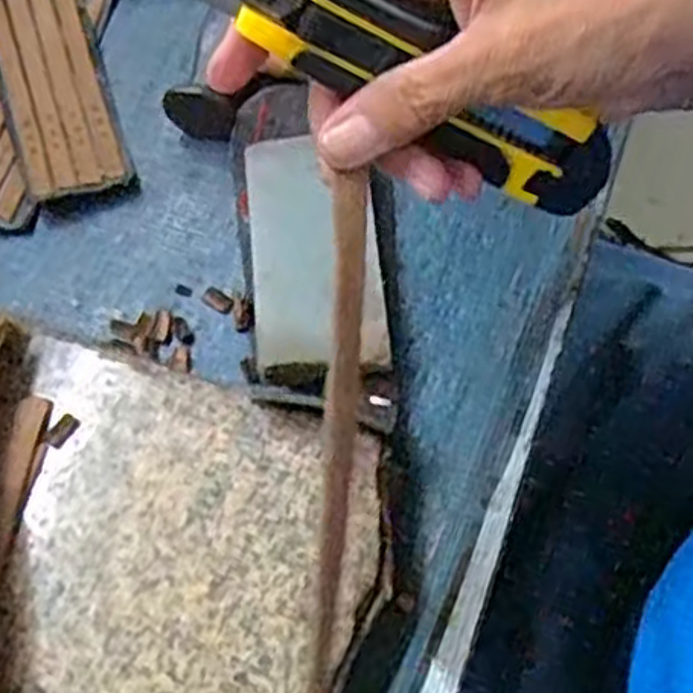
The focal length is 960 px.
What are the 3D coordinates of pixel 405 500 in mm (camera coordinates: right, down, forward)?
(22, 56, 355)

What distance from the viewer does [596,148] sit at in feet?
1.04

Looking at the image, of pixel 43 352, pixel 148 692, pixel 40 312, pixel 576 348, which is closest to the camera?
pixel 148 692

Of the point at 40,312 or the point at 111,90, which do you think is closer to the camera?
the point at 40,312

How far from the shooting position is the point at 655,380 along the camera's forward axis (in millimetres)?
492

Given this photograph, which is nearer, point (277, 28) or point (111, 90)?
point (277, 28)

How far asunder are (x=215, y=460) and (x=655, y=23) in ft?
0.66

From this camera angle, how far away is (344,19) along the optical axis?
26.6cm

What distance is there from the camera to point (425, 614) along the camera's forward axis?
337 mm

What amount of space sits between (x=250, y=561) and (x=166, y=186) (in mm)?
176

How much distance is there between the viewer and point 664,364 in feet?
1.61

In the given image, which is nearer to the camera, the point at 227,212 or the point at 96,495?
the point at 96,495

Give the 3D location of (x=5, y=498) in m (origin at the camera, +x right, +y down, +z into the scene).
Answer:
(-0.119, 0.053, 0.337)

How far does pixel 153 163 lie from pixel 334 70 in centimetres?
17.0

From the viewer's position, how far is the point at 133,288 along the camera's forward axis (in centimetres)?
39.9

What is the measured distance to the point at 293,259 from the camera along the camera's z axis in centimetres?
36.9

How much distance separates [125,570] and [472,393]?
0.14 metres

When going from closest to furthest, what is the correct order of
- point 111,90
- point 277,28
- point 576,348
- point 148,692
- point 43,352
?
point 277,28, point 148,692, point 43,352, point 111,90, point 576,348

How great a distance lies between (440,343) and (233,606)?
0.420ft

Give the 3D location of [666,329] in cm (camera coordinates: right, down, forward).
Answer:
(16.8, -0.9, 50.2)

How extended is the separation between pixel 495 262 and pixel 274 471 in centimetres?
12.8

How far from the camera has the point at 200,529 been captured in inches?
13.03

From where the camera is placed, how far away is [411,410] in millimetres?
369
